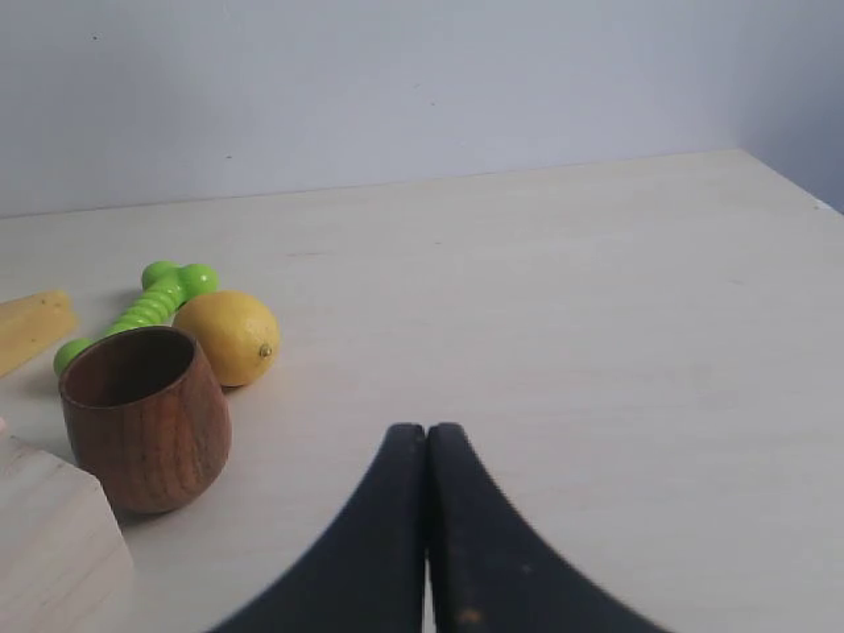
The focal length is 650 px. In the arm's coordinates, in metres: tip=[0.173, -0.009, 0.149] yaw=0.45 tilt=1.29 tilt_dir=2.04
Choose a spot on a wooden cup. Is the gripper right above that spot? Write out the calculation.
Wooden cup: pixel (141, 414)
Going straight down, the gripper lands: below the picture
Offset right in the picture ≈ -0.130 m
Offset up in the picture ≈ 0.123 m
Picture right, in the arm's axes = (cos(yaw), sin(yaw)) = (cos(0.45), sin(0.45)) = (0.900, 0.435)
Picture up, in the arm's axes = (-sin(yaw), cos(yaw)) = (-0.435, 0.900)
Move = offset right × picture right + offset up × picture up = -0.130 × (0.900, 0.435) + 0.123 × (-0.435, 0.900) = (-0.171, 0.054) m
New position = tip + move = (0.173, -0.009) + (-0.171, 0.054) = (0.002, 0.045) m
Distance to move = √((-0.171)² + 0.054²) = 0.179 m
Lined up (within 0.02 m)? 0.179 ≥ 0.02, so no
